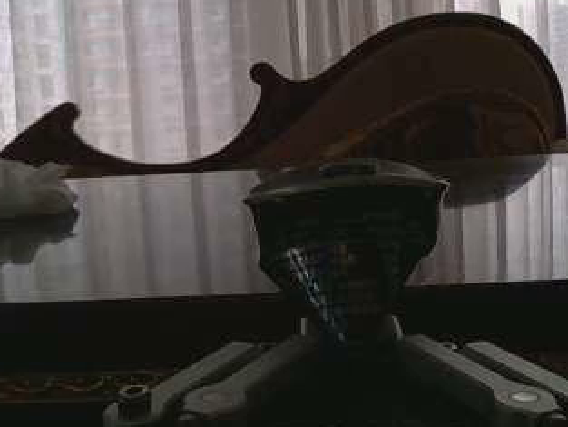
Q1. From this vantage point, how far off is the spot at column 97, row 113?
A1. ~253.6 centimetres

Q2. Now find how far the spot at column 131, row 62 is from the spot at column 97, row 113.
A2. ~21.9 centimetres

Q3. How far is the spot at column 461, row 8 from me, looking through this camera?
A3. ~243.0 centimetres

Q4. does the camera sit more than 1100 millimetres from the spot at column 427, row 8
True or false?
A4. true

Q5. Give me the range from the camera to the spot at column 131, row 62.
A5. ~250.6 centimetres

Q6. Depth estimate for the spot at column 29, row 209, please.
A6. ~49.3 centimetres

